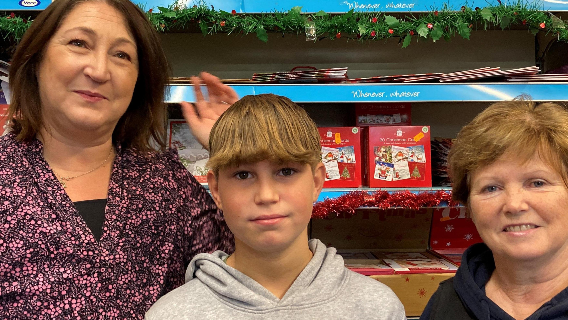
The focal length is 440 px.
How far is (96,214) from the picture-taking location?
50.0 inches

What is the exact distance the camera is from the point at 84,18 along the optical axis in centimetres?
126

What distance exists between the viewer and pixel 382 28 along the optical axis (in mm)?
2006

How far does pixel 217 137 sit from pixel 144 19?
0.58m

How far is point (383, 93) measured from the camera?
2.02 meters

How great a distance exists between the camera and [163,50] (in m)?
1.56

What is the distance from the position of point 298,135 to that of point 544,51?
226cm

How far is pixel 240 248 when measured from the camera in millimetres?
1091

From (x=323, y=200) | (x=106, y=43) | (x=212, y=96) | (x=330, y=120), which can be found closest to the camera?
(x=106, y=43)

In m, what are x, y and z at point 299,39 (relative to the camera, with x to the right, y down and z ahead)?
(0.10, -0.74, 2.68)

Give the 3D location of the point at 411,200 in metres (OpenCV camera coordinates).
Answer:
(0.56, 0.18, 1.94)

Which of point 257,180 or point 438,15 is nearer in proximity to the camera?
point 257,180

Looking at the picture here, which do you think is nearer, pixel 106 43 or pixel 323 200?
pixel 106 43

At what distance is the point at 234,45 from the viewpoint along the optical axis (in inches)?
105

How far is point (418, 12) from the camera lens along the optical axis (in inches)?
84.5

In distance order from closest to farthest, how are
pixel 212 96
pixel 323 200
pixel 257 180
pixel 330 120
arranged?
1. pixel 257 180
2. pixel 212 96
3. pixel 323 200
4. pixel 330 120

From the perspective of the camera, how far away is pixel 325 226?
2.56 meters

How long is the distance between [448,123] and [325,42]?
905mm

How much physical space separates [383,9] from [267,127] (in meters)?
1.32

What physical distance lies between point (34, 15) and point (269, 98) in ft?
5.88

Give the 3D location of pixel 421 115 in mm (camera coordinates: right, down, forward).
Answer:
(848, -273, 2700)

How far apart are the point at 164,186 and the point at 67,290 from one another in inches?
15.9
